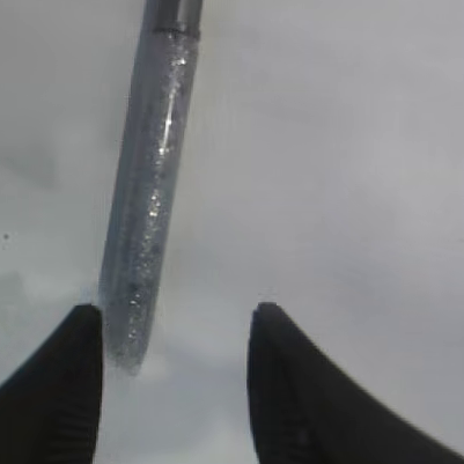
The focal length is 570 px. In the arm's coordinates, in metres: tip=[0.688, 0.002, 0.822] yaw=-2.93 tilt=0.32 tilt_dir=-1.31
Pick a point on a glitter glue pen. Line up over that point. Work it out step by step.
Glitter glue pen: at (148, 213)
Spot straight below the gripper: (177, 287)
Error right in the image ≈ -0.009 m
Error up in the image ≈ 0.023 m
Image right, in the arm's axes = (cos(yaw), sin(yaw)) = (cos(-2.93), sin(-2.93)) = (-0.978, -0.210)
Image up, in the arm's axes = (-sin(yaw), cos(yaw)) = (0.210, -0.978)
Move = error right · image right + error up · image up = -0.009 · (-0.978, -0.210) + 0.023 · (0.210, -0.978) = (0.014, -0.021) m
New position = tip + move = (0.688, 0.002) + (0.014, -0.021) = (0.702, -0.019) m
Length of the move = √(0.014² + (-0.021)²) = 0.025 m
Lined up to begin with (within 0.02 m)? 0.025 ≥ 0.02, so no
